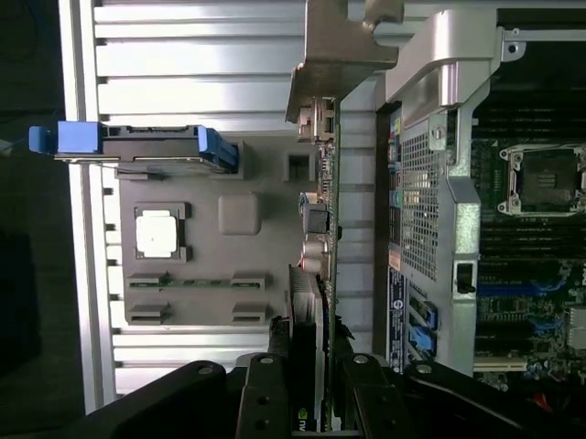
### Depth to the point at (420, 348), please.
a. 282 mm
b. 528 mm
a

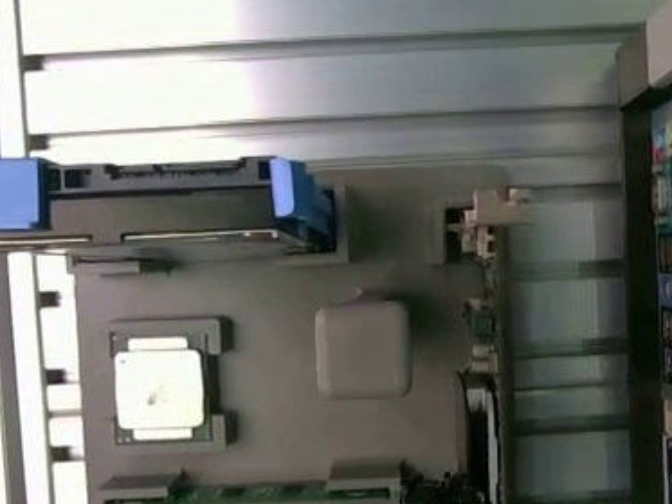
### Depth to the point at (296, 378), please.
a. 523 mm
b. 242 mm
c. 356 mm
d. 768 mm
c

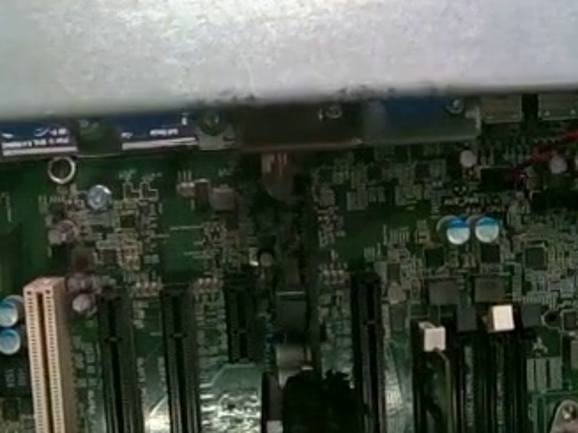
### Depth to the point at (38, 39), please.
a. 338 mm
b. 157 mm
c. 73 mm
c

